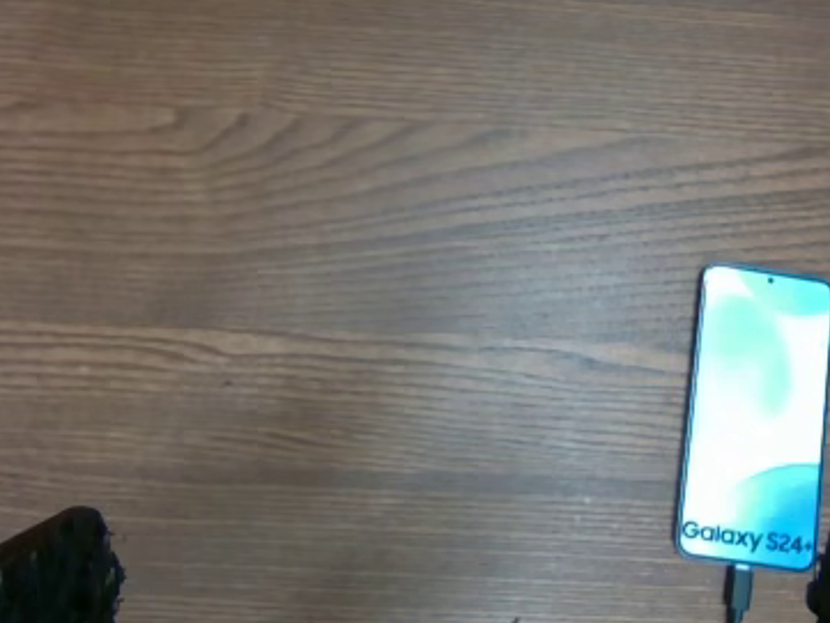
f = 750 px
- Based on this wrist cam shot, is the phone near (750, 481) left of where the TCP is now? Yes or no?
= No.
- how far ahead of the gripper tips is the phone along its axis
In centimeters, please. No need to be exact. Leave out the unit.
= 24
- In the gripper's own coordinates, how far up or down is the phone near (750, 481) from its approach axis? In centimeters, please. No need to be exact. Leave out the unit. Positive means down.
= 19
